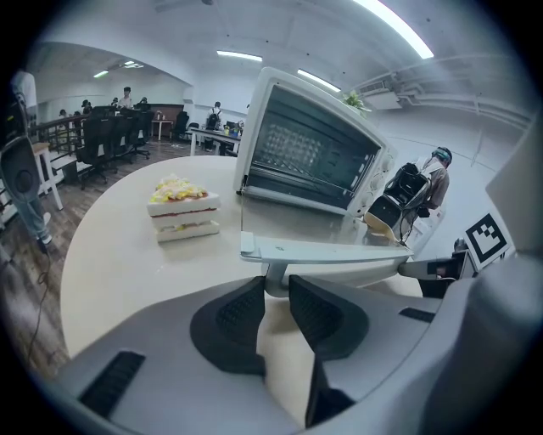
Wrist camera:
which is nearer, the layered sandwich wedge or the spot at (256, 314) The spot at (256, 314)
